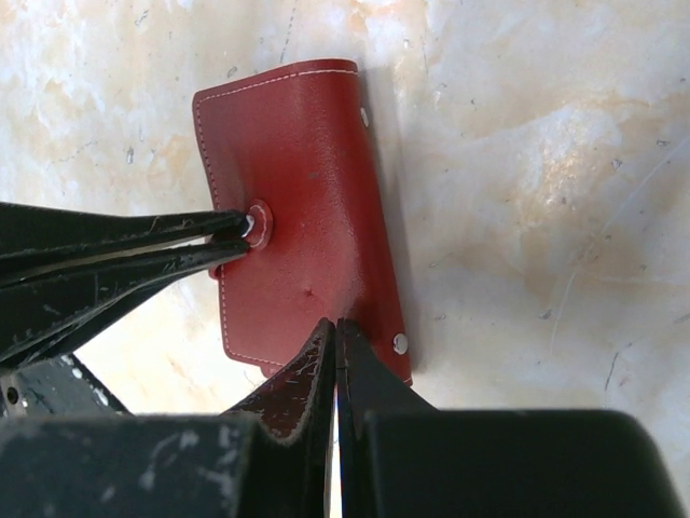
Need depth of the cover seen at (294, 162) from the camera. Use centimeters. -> 14.9 cm, roughly.
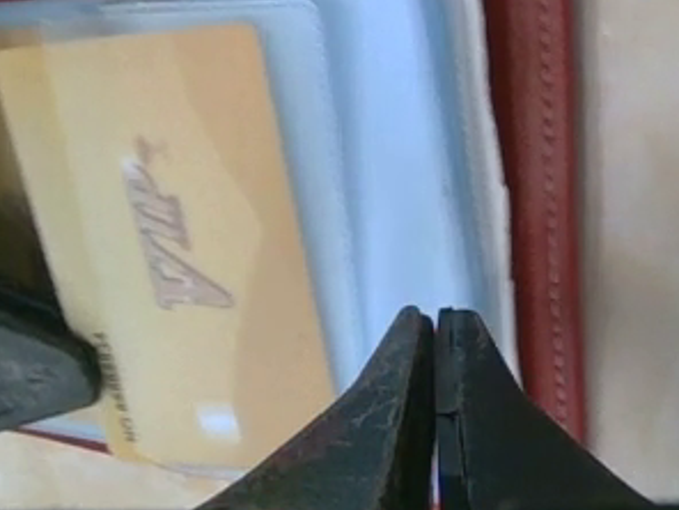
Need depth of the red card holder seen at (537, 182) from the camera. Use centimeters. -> 15.8 cm, roughly.
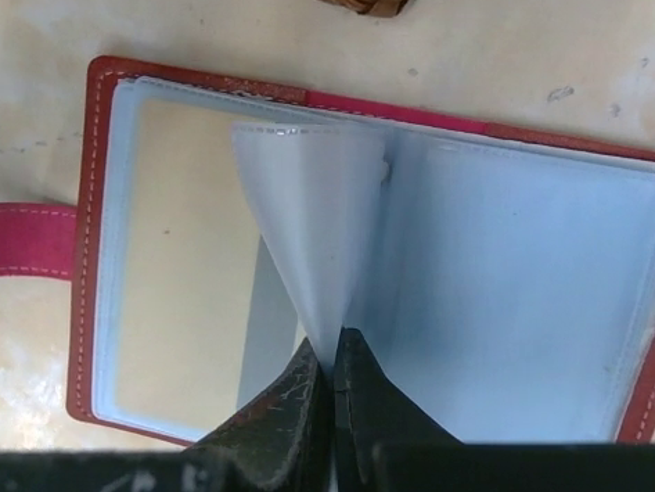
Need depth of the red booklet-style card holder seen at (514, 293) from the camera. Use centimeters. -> 14.7 cm, roughly.
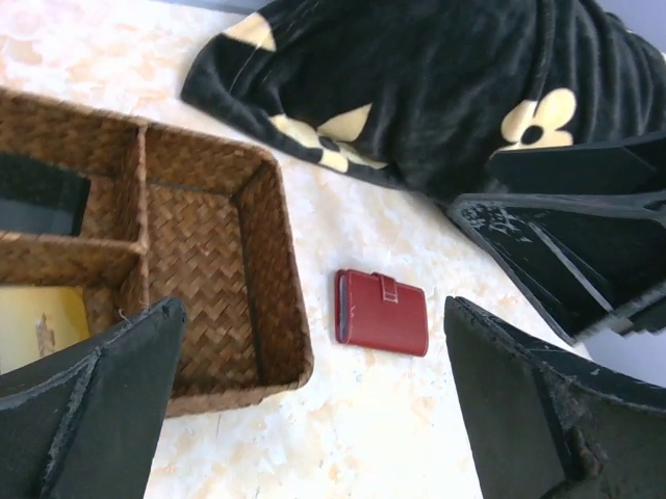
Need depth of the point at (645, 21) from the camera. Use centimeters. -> 65.1 cm, roughly.
